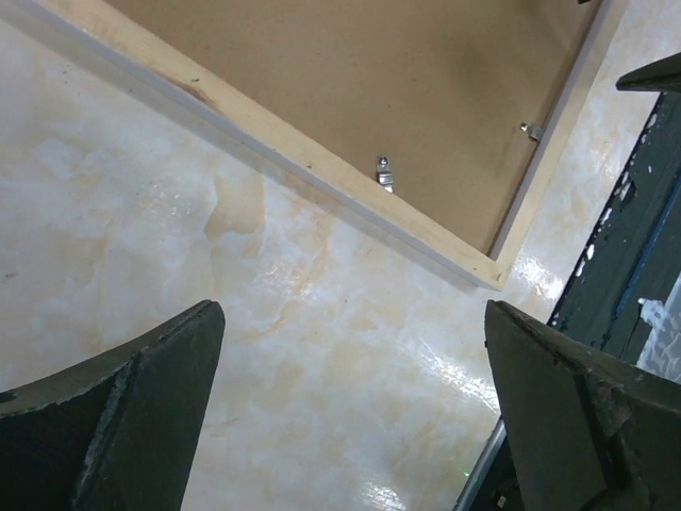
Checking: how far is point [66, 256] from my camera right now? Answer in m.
0.205 m

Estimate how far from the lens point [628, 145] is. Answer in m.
0.361 m

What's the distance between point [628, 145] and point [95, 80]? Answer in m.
0.375 m

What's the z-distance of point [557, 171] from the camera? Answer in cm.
32.9 cm

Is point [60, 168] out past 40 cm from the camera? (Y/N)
N

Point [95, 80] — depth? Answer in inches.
7.9 in

